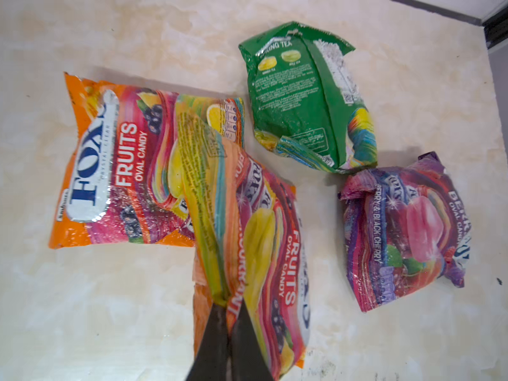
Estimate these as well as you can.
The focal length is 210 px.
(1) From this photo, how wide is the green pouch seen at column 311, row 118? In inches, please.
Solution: Best guess: 4.1 inches.
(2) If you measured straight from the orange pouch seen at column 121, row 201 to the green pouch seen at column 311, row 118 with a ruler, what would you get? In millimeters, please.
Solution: Around 174 millimeters.
